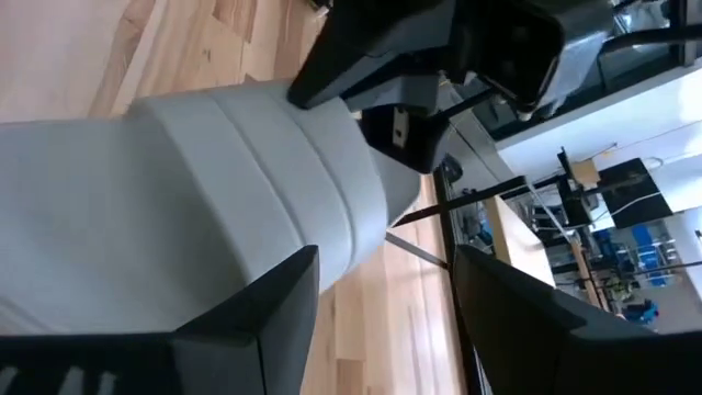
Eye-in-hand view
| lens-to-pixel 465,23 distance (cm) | 17.0 |
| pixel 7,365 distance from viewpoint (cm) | 3.5 |
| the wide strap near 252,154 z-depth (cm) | 13.2 |
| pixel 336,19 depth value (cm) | 16.2 |
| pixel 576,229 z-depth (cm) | 313.8 |
